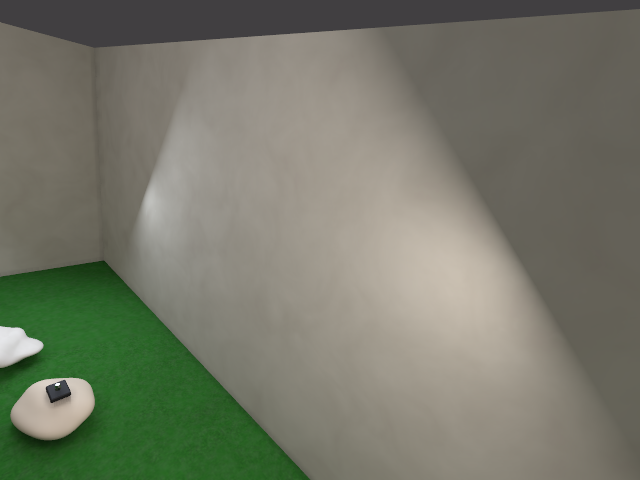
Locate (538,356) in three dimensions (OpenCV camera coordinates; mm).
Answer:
(726, 387, 1057)

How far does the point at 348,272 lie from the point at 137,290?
111.68 inches

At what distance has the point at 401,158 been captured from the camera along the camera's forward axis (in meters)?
1.276

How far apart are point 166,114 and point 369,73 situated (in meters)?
1.844

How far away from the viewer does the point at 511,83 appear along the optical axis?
3.299 ft

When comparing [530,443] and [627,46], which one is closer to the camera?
[627,46]

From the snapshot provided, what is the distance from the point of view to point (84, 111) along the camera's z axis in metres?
3.398

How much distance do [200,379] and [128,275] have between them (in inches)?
67.51

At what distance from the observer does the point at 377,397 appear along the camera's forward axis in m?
1.514

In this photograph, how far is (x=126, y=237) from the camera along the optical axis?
340.8 cm

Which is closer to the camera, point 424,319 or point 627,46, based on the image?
point 627,46

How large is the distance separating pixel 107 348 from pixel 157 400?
759 mm

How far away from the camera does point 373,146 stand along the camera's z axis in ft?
4.431

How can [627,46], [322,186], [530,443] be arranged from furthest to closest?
[322,186] > [530,443] > [627,46]

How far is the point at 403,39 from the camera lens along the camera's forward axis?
1.208 m

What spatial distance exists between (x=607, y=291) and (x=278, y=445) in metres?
2.011

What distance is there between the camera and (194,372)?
255.8 cm

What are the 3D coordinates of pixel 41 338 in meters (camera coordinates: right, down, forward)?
(-2.295, 0.812, 2.621)

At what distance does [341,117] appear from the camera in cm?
143.6

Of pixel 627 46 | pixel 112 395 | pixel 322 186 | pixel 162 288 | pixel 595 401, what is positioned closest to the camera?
pixel 627 46

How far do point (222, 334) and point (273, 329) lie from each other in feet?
2.031

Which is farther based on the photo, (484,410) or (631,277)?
(484,410)

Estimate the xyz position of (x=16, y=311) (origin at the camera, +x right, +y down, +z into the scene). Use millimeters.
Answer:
(-2742, 646, 2874)
